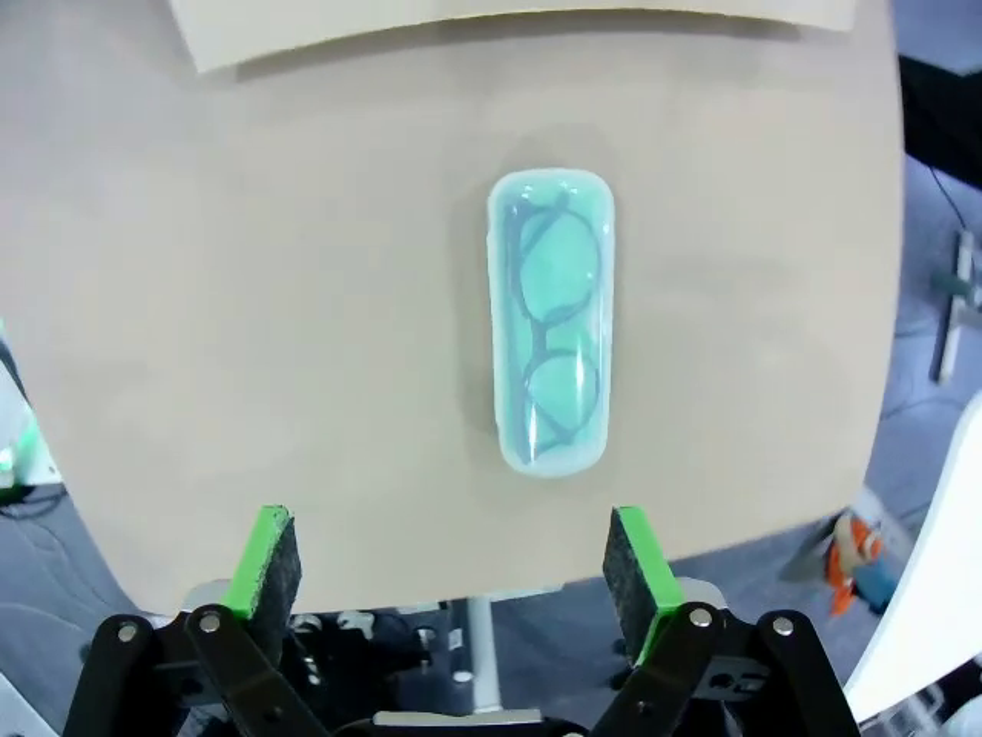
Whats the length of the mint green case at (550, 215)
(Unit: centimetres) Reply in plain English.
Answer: Along its longest axis, the mint green case at (550, 215) measures 16.0 cm.
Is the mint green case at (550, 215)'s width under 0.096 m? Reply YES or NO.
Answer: YES.
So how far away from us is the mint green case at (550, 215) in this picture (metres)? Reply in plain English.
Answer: The mint green case at (550, 215) sits 0.252 m from the camera.
